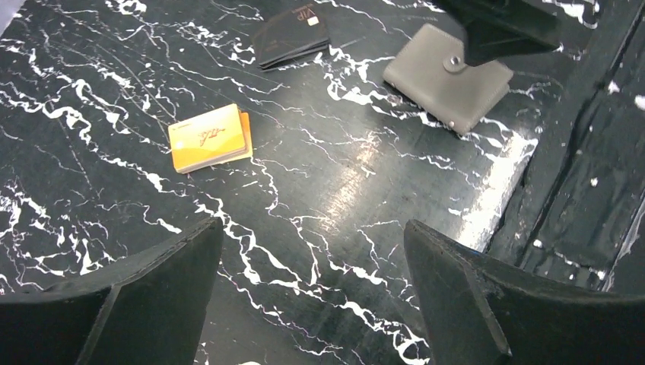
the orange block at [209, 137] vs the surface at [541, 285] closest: surface at [541, 285]
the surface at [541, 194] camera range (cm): 31.0
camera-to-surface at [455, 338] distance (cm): 9.5
